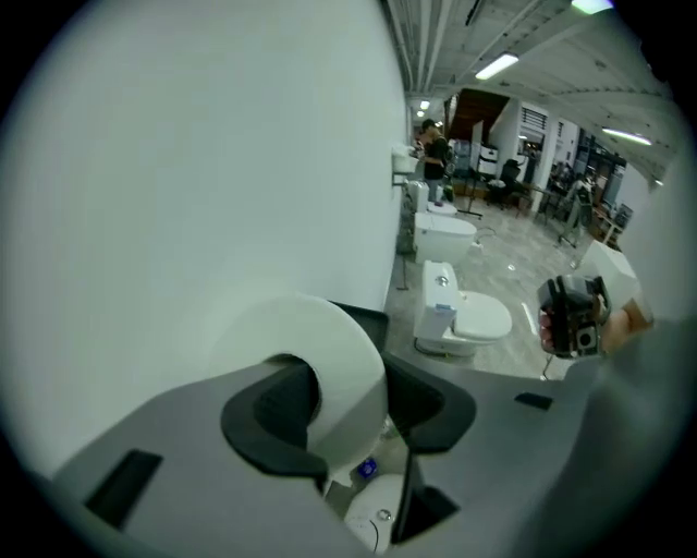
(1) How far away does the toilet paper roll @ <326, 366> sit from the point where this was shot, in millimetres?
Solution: 76 mm
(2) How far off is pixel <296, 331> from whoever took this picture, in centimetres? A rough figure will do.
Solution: 8 cm
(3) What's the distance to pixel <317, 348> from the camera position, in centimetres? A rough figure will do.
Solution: 8 cm
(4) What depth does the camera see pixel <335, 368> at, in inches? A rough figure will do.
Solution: 3 in
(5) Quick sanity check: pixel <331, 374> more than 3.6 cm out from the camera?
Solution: yes
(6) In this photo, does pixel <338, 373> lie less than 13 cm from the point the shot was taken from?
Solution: yes
